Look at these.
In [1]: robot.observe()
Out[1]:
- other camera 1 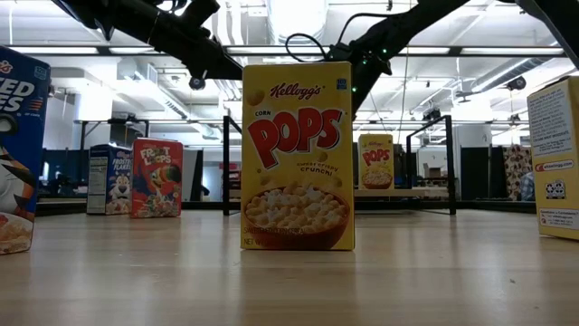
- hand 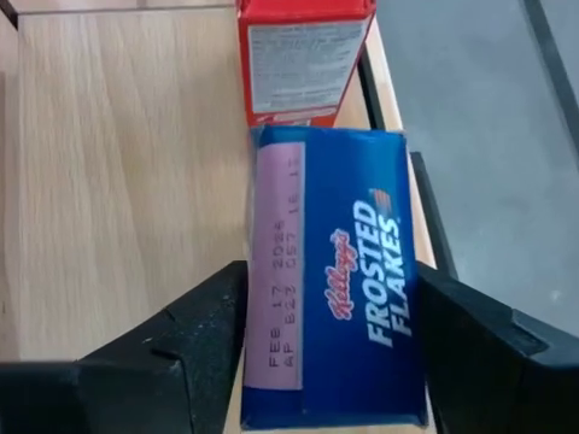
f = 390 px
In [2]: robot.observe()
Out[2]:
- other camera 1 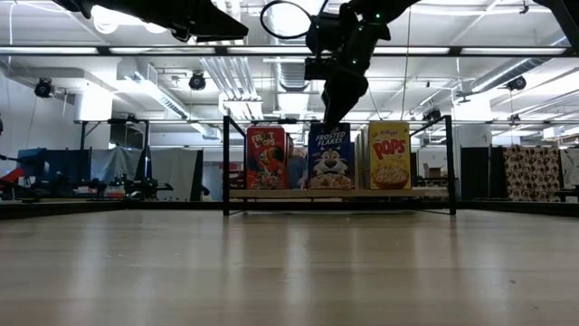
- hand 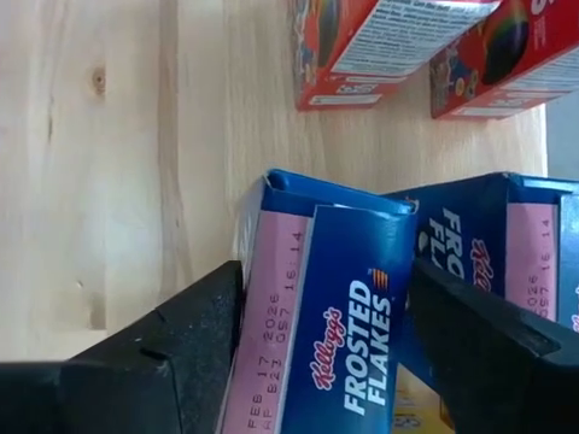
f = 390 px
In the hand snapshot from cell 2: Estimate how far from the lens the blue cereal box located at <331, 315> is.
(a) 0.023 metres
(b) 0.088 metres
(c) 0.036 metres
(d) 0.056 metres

b

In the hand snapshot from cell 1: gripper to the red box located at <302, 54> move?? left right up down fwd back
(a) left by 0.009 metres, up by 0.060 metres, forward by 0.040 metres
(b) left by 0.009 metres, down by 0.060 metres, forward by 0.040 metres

a

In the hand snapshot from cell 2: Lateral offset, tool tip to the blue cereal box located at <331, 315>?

Left by 0.003 metres

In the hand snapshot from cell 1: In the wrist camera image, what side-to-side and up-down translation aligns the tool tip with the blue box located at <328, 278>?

Left by 0.004 metres, up by 0.013 metres

